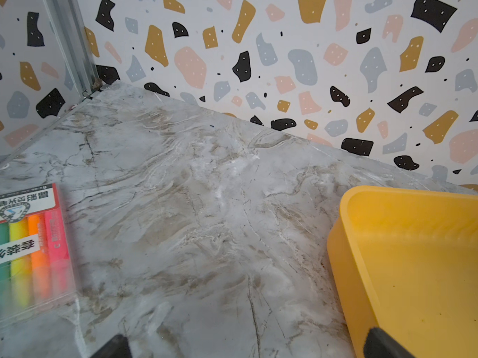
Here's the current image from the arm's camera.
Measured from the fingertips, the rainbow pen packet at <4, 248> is 0.247 m away.
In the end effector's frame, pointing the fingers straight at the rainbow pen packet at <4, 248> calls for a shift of 0.216 m left and 0.034 m down.
